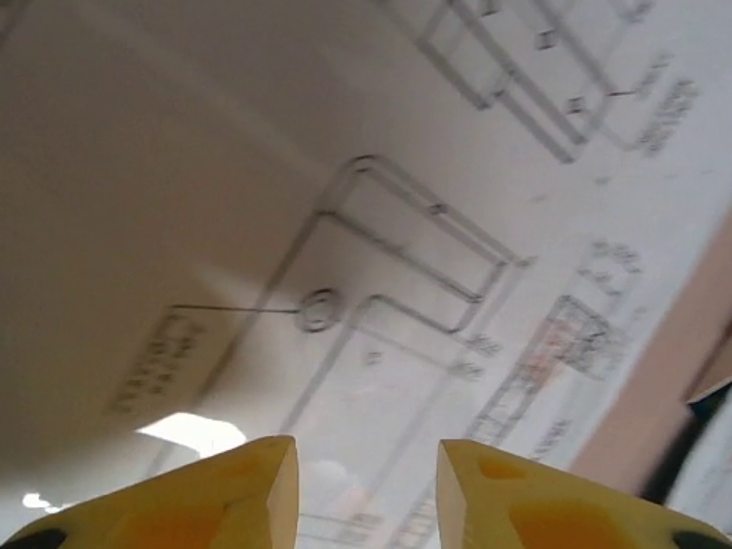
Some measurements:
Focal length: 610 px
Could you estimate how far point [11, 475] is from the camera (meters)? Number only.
0.092
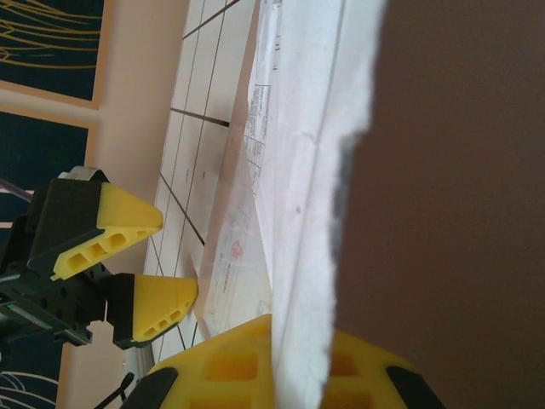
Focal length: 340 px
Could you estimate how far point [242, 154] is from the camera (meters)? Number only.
0.226
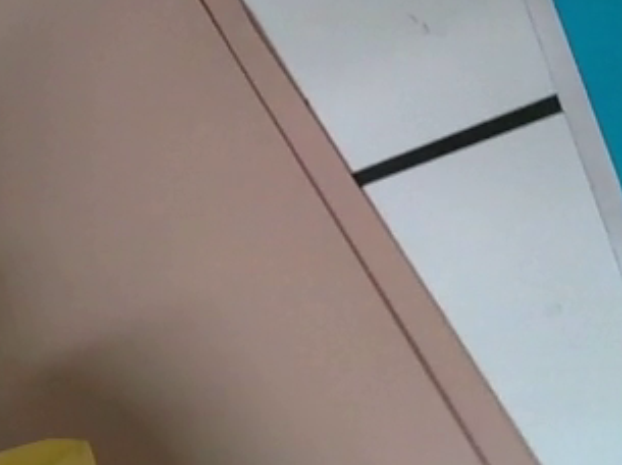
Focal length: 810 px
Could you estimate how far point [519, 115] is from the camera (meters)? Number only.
0.160
